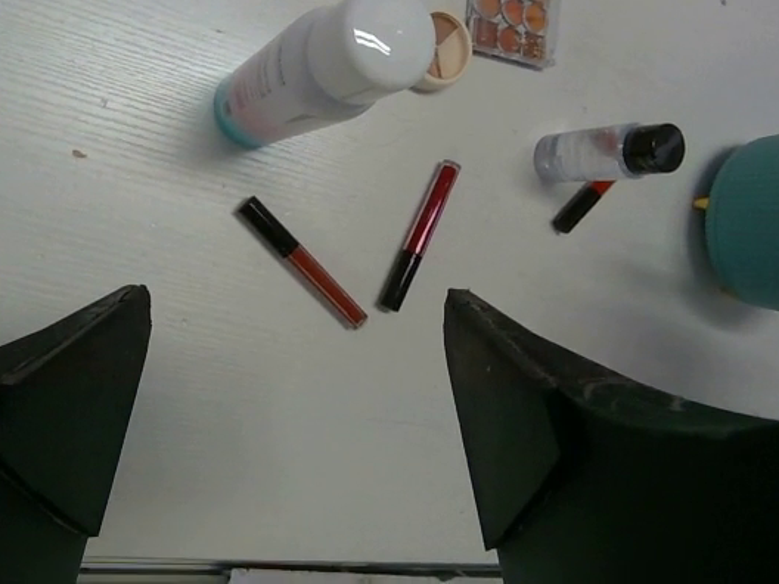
Does the black cap at (655, 148) fall inside the right half of the frame?

yes

Nudge the black cap at (655, 148) a little leftward in the picture: are the slim red-and-black tube at (435, 199) and the black cap at (655, 148) then further apart or closer together?

closer together

